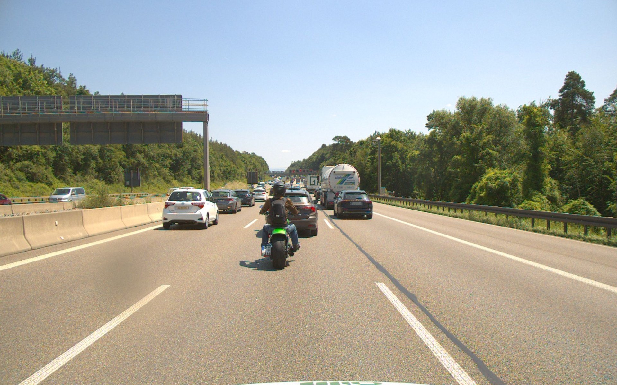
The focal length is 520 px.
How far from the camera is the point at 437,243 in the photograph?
49.7ft

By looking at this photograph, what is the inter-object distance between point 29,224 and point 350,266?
807 cm

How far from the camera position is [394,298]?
7442mm

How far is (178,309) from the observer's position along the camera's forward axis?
21.7 ft

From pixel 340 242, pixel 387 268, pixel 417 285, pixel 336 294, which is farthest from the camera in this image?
pixel 340 242

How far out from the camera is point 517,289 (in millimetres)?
8236

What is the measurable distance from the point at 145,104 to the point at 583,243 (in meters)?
38.0

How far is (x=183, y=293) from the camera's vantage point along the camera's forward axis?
7.85 meters

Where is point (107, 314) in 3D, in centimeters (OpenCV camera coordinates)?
(-254, 147, 639)

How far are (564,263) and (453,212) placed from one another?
21.6 meters

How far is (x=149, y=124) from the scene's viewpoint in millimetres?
44844

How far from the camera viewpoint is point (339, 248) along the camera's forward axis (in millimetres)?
13715

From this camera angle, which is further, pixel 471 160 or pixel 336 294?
pixel 471 160

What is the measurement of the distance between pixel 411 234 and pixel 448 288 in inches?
397

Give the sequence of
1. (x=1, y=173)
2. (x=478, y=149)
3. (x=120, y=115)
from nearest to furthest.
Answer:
(x=120, y=115), (x=478, y=149), (x=1, y=173)

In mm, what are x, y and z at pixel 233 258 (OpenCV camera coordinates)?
(-1816, 1484, 11729)

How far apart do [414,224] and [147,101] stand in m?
29.7

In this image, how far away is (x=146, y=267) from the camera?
10.3m

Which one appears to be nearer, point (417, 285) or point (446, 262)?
point (417, 285)

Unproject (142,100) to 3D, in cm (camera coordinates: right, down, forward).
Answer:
(-1470, -728, 4463)

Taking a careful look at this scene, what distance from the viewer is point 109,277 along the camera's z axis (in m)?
9.09

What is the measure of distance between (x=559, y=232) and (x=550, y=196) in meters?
34.4

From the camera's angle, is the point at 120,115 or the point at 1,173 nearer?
the point at 120,115
